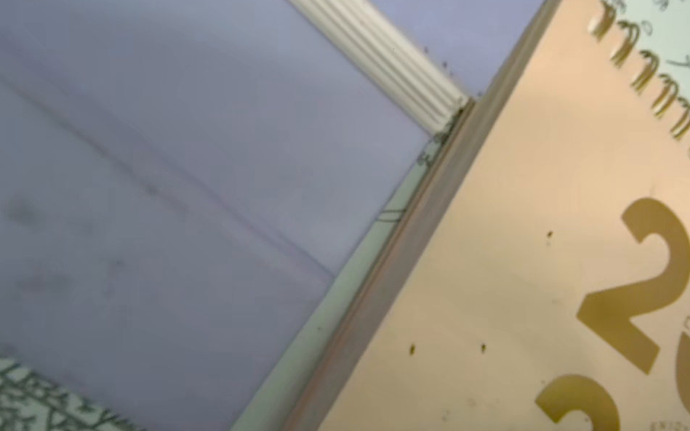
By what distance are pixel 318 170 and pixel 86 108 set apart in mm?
40

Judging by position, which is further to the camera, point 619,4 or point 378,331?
point 619,4

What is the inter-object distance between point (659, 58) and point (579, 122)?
0.155 ft

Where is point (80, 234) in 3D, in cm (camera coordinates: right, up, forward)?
(-4.5, -0.4, 9.4)

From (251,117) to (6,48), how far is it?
3.8 centimetres

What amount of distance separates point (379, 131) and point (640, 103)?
2.41 inches

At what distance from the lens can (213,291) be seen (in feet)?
0.330

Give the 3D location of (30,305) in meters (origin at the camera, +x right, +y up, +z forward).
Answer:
(-0.053, -0.015, 0.093)

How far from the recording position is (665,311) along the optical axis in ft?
0.359

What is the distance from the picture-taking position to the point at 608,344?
0.105 m

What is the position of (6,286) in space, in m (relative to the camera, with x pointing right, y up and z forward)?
(-0.055, -0.012, 0.092)

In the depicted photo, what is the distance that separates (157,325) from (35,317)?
19 millimetres

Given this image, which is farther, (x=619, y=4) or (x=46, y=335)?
(x=619, y=4)

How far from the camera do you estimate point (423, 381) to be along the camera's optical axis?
0.095 meters

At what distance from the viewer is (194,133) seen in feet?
0.321

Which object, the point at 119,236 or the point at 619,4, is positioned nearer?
the point at 119,236

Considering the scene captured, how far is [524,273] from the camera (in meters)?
0.099

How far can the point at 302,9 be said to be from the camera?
10.0 centimetres

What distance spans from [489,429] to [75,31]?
0.103 m

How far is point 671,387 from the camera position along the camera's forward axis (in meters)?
0.111

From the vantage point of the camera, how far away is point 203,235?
99mm
